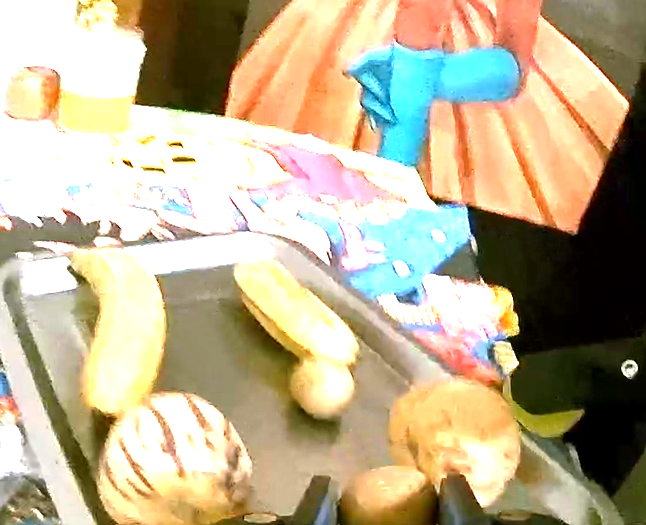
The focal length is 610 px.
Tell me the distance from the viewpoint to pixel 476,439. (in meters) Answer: 0.21
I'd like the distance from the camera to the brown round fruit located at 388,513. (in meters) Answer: 0.13
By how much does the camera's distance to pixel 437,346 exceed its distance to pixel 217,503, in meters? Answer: 0.18
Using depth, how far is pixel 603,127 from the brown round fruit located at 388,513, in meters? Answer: 0.90
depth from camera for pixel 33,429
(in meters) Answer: 0.21
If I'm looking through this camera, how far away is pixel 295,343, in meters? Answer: 0.29
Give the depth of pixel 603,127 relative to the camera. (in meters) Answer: 0.88
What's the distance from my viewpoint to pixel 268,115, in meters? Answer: 0.88
